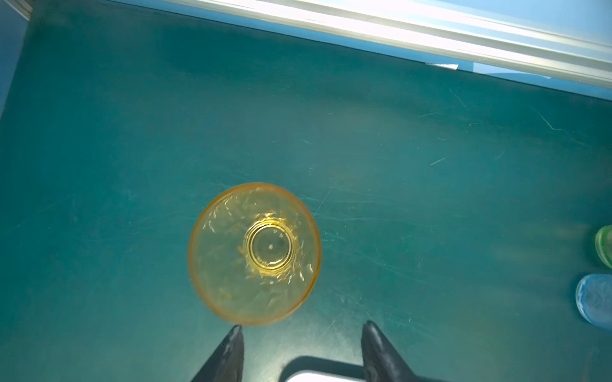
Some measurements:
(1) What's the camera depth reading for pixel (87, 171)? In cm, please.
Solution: 26.4
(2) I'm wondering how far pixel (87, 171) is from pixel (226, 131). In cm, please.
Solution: 17.3
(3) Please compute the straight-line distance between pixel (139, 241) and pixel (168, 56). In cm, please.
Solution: 23.1
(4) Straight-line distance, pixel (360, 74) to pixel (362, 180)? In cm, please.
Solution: 14.6
